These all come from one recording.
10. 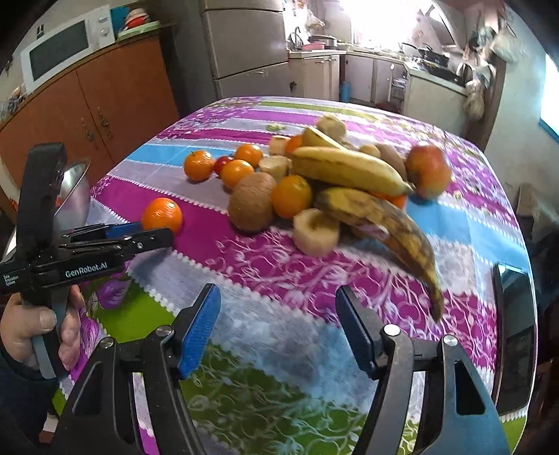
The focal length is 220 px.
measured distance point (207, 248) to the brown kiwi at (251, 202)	6 cm
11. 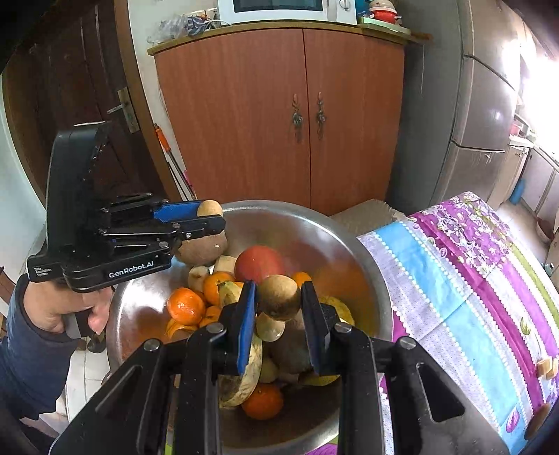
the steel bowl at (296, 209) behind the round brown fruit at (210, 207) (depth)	8 cm
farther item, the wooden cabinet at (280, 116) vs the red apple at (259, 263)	the wooden cabinet
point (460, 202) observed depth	37 cm
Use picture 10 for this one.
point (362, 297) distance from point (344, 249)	5 cm
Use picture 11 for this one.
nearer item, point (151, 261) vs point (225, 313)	point (225, 313)
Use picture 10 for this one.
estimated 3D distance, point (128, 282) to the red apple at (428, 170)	33 cm
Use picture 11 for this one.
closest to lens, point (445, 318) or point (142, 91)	point (445, 318)
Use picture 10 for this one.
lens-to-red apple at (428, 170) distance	18 cm
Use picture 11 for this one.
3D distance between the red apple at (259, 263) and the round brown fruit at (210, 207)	8 cm
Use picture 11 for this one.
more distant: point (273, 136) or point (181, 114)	point (273, 136)
